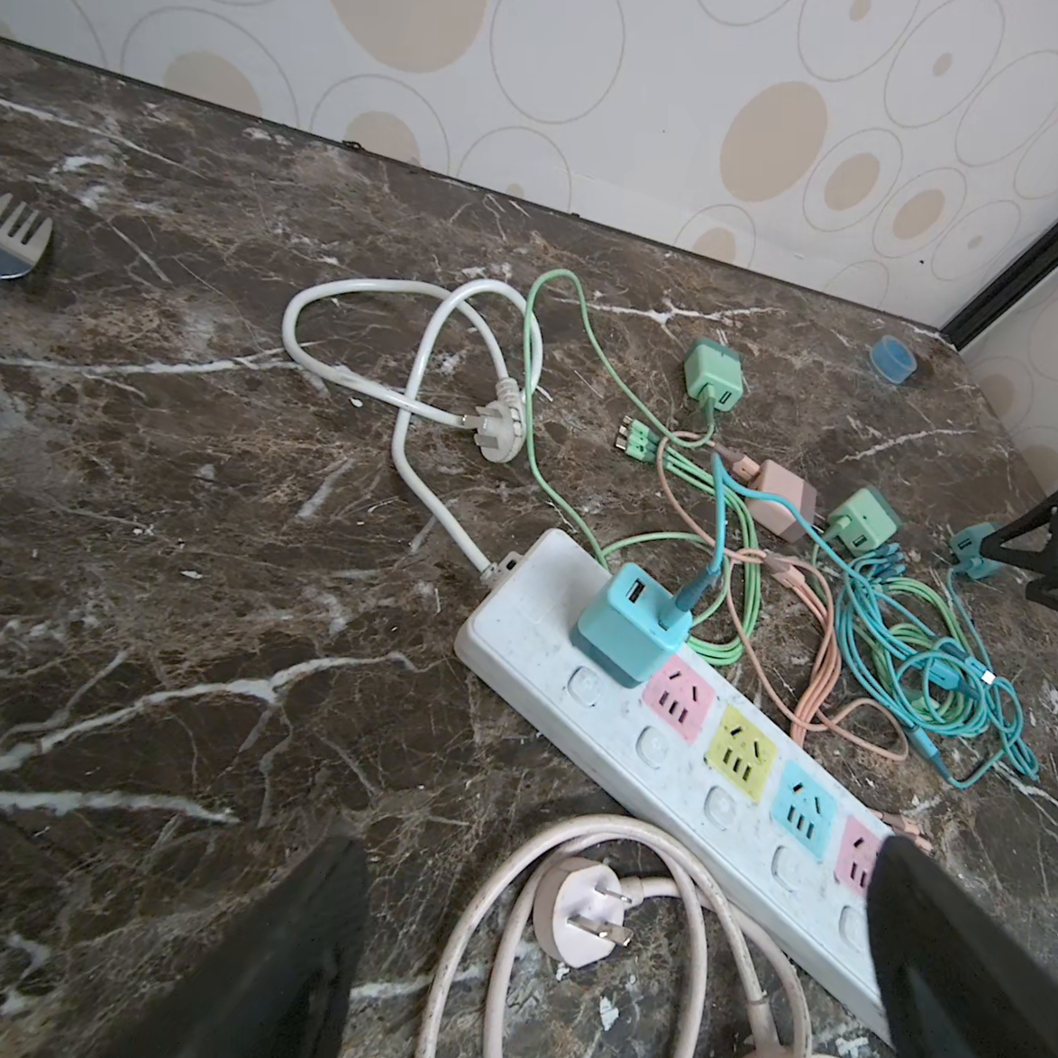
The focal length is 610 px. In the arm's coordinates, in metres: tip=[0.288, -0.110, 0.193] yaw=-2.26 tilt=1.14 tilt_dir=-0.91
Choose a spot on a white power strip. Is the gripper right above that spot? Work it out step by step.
White power strip: pixel (674, 743)
Going straight down, the gripper lands at: (397, 948)
Error right in the picture ≈ 0.108 m
Error up in the picture ≈ 0.076 m
Picture right, in the arm's axes = (cos(yaw), sin(yaw)) = (cos(-2.26), sin(-2.26)) = (-0.636, -0.772)
Picture up, in the arm's axes = (-sin(yaw), cos(yaw)) = (0.772, -0.636)
Move = error right × picture right + error up × picture up = 0.108 × (-0.636, -0.772) + 0.076 × (0.772, -0.636) = (-0.010, -0.132) m
Goal = tip + move = (0.288, -0.110) + (-0.010, -0.132) = (0.278, -0.242) m
Distance to move = √((-0.010)² + (-0.132)²) = 0.132 m
Lined up (within 0.02 m)? 0.132 ≥ 0.02, so no
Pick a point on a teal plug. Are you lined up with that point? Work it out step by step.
Teal plug: pixel (633, 627)
Going straight down, the gripper lands at: (397, 948)
Error right in the picture ≈ 0.065 m
Error up in the picture ≈ 0.105 m
Picture right, in the arm's axes = (cos(yaw), sin(yaw)) = (cos(-2.26), sin(-2.26)) = (-0.636, -0.772)
Picture up, in the arm's axes = (-sin(yaw), cos(yaw)) = (0.772, -0.636)
Move = error right × picture right + error up × picture up = 0.065 × (-0.636, -0.772) + 0.105 × (0.772, -0.636) = (0.040, -0.117) m
Goal = tip + move = (0.288, -0.110) + (0.040, -0.117) = (0.328, -0.227) m
Distance to move = √(0.040² + (-0.117)²) = 0.124 m
Lined up (within 0.02 m)? 0.124 ≥ 0.02, so no
